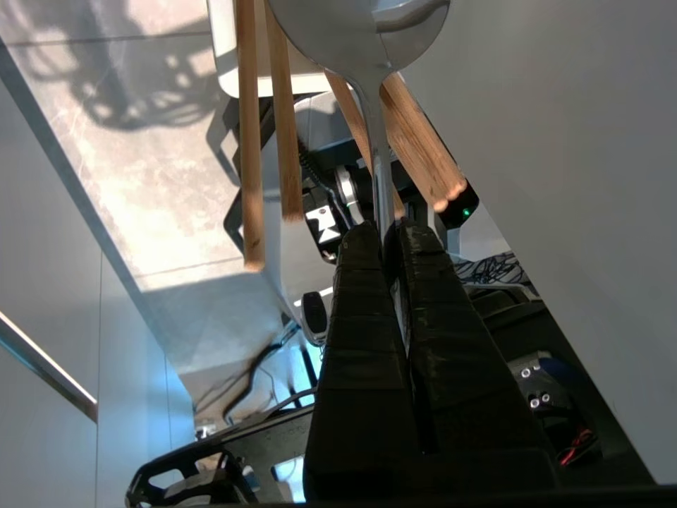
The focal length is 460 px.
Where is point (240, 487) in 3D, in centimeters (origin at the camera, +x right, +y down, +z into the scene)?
(-9.6, 22.9, 44.9)

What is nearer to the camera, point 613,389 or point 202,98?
point 613,389

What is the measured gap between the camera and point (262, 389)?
1.742m

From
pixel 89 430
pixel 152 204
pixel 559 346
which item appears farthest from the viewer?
pixel 152 204

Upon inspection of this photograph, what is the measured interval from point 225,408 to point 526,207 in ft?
5.939

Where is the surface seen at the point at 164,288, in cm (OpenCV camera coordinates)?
(-43.5, 8.6, 115.8)

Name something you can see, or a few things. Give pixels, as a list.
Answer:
- spoon (367, 43)

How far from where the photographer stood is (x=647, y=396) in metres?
0.121

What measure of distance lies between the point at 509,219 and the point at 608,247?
0.046m

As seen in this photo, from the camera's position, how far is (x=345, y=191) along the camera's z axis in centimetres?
79.0

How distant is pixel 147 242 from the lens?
1.030 metres

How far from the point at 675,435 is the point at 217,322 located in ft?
4.261

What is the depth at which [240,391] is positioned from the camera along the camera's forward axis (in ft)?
5.585

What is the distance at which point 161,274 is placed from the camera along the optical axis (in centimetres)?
112.0

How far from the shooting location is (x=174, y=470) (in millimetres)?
456

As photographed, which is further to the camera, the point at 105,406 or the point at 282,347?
the point at 282,347

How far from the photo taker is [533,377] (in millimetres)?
441

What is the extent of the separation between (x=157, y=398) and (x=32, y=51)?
750 mm
